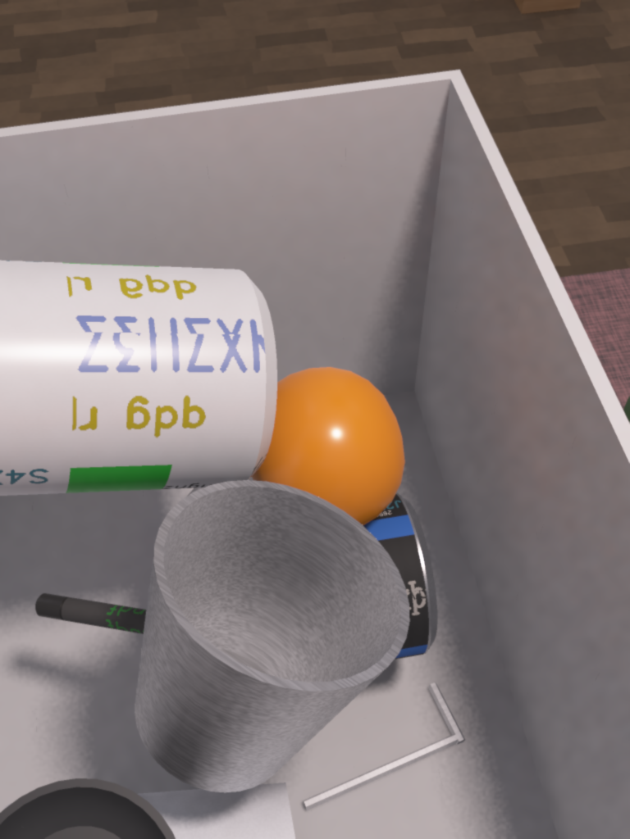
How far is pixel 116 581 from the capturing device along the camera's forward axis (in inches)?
19.84

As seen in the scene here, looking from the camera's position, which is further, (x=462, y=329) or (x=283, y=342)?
(x=283, y=342)

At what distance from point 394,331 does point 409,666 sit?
18.2cm

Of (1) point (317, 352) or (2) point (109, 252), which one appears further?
(1) point (317, 352)

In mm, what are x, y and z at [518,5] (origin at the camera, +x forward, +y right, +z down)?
(2248, 486, -989)

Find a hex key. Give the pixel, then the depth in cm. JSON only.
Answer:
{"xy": [399, 761], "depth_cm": 44.2}

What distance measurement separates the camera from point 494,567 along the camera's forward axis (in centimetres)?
46.0

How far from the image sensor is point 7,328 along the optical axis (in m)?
0.308

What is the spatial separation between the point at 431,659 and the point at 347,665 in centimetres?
16.3

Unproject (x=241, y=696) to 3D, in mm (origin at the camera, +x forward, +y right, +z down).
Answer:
(273, -21, 80)

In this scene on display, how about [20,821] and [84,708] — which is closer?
[20,821]

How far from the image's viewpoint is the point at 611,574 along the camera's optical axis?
0.314 metres

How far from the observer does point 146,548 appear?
1.690 ft

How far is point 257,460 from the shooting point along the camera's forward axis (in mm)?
347

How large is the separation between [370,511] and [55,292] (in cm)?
14.7

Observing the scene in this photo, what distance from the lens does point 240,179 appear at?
42.2 centimetres

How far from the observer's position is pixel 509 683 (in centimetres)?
46.8

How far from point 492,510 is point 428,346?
114 millimetres
